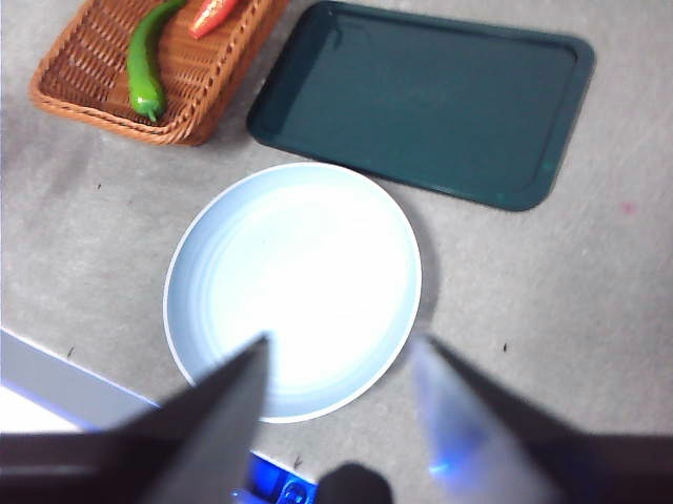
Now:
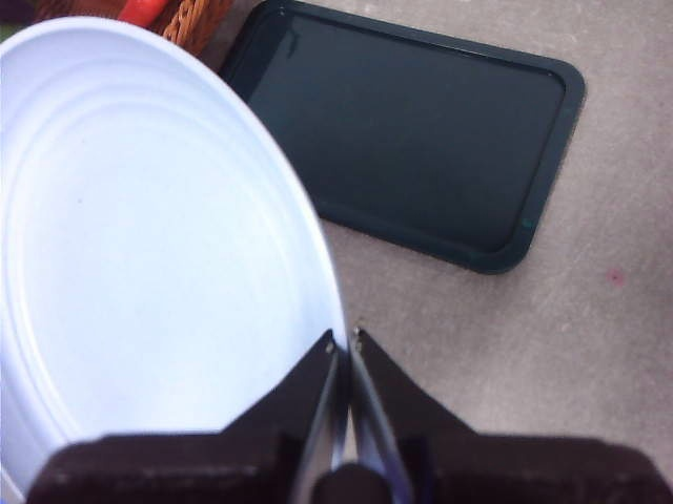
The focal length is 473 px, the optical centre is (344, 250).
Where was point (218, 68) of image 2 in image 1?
[276, 61]
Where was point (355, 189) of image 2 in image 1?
[396, 149]
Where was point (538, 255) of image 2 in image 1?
[559, 194]
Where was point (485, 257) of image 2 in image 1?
[512, 197]
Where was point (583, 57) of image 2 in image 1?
[592, 33]
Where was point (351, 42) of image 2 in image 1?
[390, 33]
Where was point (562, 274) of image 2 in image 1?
[580, 208]
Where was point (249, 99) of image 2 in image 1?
[303, 83]
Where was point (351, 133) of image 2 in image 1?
[392, 105]
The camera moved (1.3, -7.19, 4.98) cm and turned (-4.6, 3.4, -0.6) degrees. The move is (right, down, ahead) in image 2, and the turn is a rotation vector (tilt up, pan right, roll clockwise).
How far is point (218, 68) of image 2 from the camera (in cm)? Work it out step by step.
Same point in image 1: (276, 61)
Lens distortion: small
With the camera's turn undone = (276, 61) rotated by (4.6, -3.4, 0.6) degrees = (246, 12)
Shift in y = 12 - 68 = -56 px
Pixels from centre = 12 - 250 = -238 px
Depth = (focal length · move down - pixels from centre · move ahead) / shift = (473 · (-7.19) - (-238) · 4.98) / (-56) = (-3400.87 - (-1185.24)) / (-56) = -2215.63 / (-56) = 39.6 cm
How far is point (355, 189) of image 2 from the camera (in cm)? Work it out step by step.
Same point in image 1: (396, 149)
Lens distortion: small
With the camera's turn undone = (396, 149) rotated by (4.6, -3.4, 0.6) degrees = (370, 110)
Shift in y = 110 - 189 = -79 px
Pixels from centre = 110 - 250 = -140 px
Depth = (focal length · move down - pixels from centre · move ahead) / shift = (473 · (-7.19) - (-140) · 4.98) / (-79) = (-3400.87 - (-697.2)) / (-79) = -2703.67 / (-79) = 34.2 cm
